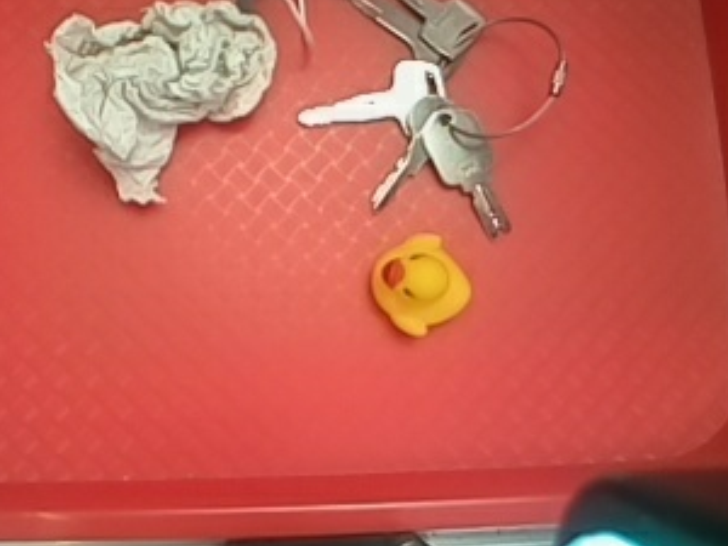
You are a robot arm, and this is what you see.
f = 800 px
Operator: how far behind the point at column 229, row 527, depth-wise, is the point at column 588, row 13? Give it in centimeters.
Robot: Around 6.0 cm
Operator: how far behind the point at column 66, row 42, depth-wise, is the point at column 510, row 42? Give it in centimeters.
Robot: Around 6.9 cm
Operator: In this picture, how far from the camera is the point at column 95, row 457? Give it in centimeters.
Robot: Around 27.9 cm
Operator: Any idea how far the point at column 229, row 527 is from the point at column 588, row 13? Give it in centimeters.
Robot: Around 24.5 cm
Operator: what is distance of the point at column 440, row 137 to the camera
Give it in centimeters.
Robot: Around 31.0 cm
